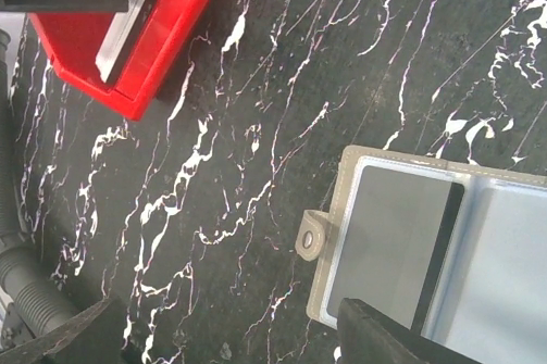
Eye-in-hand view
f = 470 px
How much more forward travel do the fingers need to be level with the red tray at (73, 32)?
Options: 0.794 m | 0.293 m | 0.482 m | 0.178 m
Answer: 0.293 m
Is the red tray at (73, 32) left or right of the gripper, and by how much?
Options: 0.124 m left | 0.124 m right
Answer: 0.124 m left
